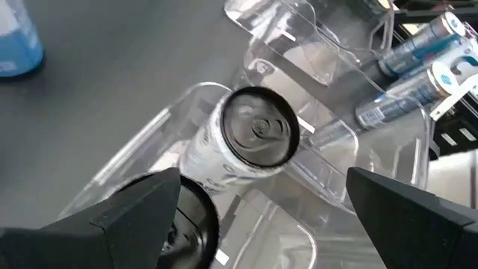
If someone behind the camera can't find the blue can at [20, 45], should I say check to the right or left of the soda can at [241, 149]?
Left
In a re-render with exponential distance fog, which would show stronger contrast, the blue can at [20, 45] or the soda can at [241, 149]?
The soda can
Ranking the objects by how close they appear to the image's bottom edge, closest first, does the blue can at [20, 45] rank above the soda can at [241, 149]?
No
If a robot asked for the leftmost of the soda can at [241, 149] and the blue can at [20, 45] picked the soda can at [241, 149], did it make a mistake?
Yes
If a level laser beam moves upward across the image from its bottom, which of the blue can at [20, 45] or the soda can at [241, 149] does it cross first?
The soda can
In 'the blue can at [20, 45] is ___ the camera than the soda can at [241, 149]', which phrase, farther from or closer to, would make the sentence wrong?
Closer to
